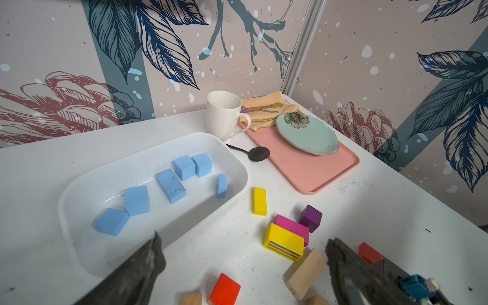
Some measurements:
Looking at the image, are the gripper's fingertips to the left or to the right of the blue building blocks at 170,185?
[A] left [B] right
[B]

Is the blue building blocks at 170,185 closer to the camera or farther from it than the red block at 226,289?
[A] closer [B] farther
[B]

Using the red block at 226,289 as the anchor, which vertical direction in the image is the blue building blocks at 170,185? Choose up or down.
[A] up [B] down
[A]

